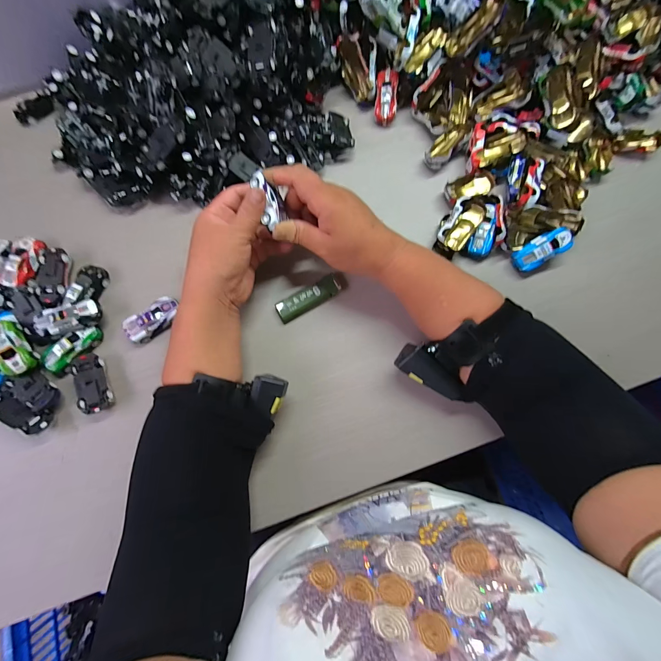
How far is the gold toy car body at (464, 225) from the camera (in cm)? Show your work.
Edge pixels: (480, 205), (448, 249)
Real size: about 6.6 cm
Size in pixels = sqrt((480 - 448)^2 + (249 - 205)^2) = 54 px
Focal length: about 310 px
Distance = focal length * real size / size in pixels = 310 * 6.6 / 54 = 37.9 cm
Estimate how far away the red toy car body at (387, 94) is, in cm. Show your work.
Edge pixels: (388, 67), (384, 126)
Real size: about 7.7 cm
Size in pixels = sqrt((388 - 384)^2 + (126 - 67)^2) = 59 px
Distance = focal length * real size / size in pixels = 310 * 7.7 / 59 = 40.5 cm
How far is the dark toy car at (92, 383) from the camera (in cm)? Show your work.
Edge pixels: (82, 355), (99, 412)
Real size: about 6.6 cm
Size in pixels = sqrt((99 - 82)^2 + (412 - 355)^2) = 59 px
Distance = focal length * real size / size in pixels = 310 * 6.6 / 59 = 34.7 cm
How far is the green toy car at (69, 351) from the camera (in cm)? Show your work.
Edge pixels: (45, 369), (96, 327)
Real size: about 7.4 cm
Size in pixels = sqrt((96 - 45)^2 + (369 - 327)^2) = 66 px
Distance = focal length * real size / size in pixels = 310 * 7.4 / 66 = 34.8 cm
